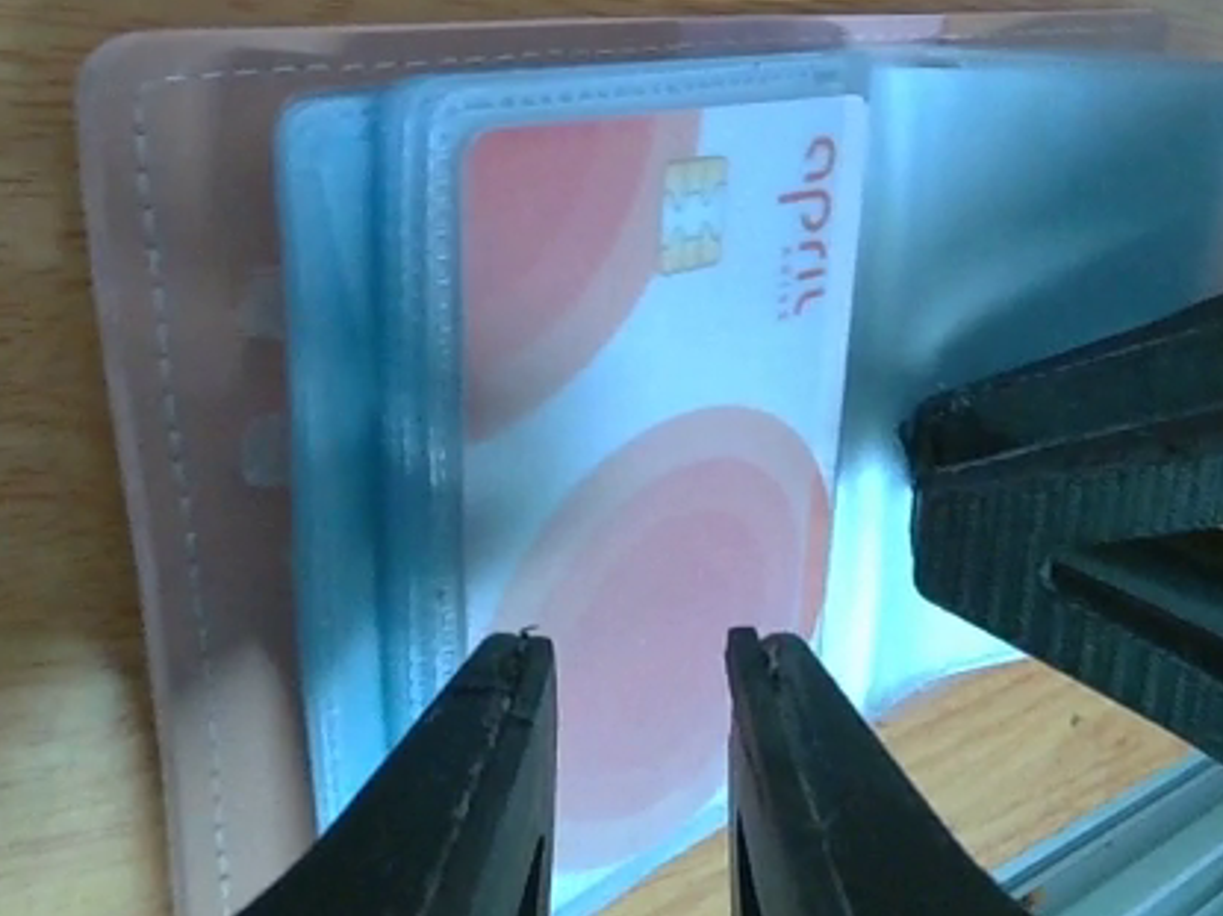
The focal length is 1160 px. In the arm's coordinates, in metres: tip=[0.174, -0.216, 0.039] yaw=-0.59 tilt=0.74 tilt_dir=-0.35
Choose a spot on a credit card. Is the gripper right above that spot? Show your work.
Credit card: at (646, 387)
Going straight down, the gripper lands at: (516, 604)
Offset right in the image ≈ 0.016 m
Offset up in the image ≈ 0.018 m
Image right, in the arm's axes = (cos(yaw), sin(yaw)) = (cos(-0.59), sin(-0.59)) = (0.831, -0.556)
Image up, in the arm's axes = (-sin(yaw), cos(yaw)) = (0.556, 0.831)
Move = offset right × image right + offset up × image up = 0.016 × (0.831, -0.556) + 0.018 × (0.556, 0.831) = (0.023, 0.006) m
Target = tip + move = (0.174, -0.216) + (0.023, 0.006) = (0.197, -0.210) m
Length of the move = √(0.023² + 0.006²) = 0.024 m
Lined up (within 0.02 m)? 0.024 ≥ 0.02, so no
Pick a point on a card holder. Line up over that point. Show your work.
Card holder: at (145, 475)
Going straight down, the gripper lands at: (516, 604)
Offset right in the image ≈ -0.028 m
Offset up in the image ≈ 0.016 m
Image right, in the arm's axes = (cos(yaw), sin(yaw)) = (cos(-0.59), sin(-0.59)) = (0.831, -0.556)
Image up, in the arm's axes = (-sin(yaw), cos(yaw)) = (0.556, 0.831)
Move = offset right × image right + offset up × image up = -0.028 × (0.831, -0.556) + 0.016 × (0.556, 0.831) = (-0.014, 0.029) m
Target = tip + move = (0.174, -0.216) + (-0.014, 0.029) = (0.160, -0.187) m
Length of the move = √((-0.014)² + 0.029²) = 0.032 m
Lined up to begin with (within 0.02 m)? 0.032 ≥ 0.02, so no
